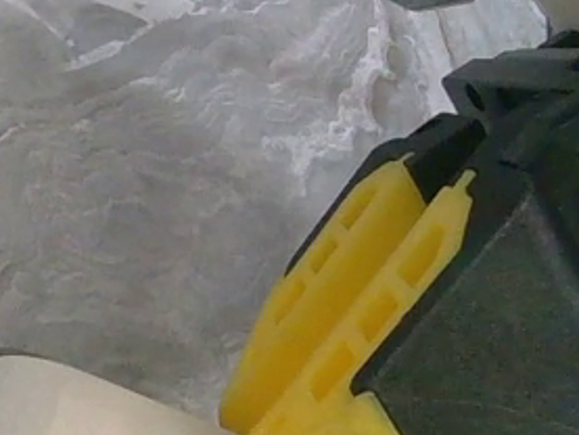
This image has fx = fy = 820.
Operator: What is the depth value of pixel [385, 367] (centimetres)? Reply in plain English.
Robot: About 11.7 cm from the camera.
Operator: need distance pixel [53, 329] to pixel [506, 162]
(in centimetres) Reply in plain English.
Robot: Roughly 10.6 cm in a straight line.
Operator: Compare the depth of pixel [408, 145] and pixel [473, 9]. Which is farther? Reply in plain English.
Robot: pixel [473, 9]
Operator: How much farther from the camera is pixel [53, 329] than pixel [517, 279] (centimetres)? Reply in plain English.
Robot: 6.2 cm behind.
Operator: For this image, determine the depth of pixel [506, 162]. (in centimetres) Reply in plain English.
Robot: Somewhere near 12.6 cm.
